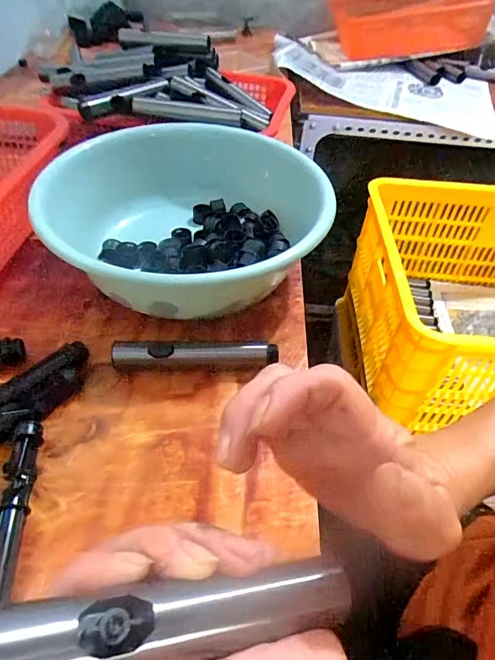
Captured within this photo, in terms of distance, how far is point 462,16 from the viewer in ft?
3.425

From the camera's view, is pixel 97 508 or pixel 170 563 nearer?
pixel 170 563

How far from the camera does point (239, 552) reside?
0.166 meters

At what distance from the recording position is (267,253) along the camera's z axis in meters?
0.485

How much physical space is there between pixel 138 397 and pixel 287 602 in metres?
0.249

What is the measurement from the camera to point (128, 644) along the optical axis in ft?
0.434

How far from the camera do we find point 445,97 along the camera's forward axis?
1003 mm

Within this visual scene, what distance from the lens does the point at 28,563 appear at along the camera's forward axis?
0.966ft

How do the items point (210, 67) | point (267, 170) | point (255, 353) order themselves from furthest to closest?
point (210, 67) > point (267, 170) > point (255, 353)

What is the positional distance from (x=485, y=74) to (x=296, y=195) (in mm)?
824

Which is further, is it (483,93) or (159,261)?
(483,93)

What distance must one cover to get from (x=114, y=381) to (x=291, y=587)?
26.7cm

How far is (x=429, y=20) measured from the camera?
102.4 cm

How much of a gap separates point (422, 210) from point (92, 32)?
0.937m

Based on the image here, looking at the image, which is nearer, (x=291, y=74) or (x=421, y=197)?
(x=421, y=197)

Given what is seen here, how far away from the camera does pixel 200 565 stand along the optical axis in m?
0.156

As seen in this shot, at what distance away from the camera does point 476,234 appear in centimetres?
87.6

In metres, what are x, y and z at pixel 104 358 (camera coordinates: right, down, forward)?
(-0.134, 0.026, 0.407)

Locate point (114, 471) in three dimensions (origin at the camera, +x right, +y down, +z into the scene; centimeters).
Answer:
(-10.3, 11.0, 33.7)

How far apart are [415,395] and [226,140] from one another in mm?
435

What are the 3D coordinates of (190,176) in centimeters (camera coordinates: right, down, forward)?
(-7.4, -19.9, 56.3)

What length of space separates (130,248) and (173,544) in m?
0.377

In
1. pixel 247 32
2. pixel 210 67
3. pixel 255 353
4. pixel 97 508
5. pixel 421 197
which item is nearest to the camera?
pixel 97 508
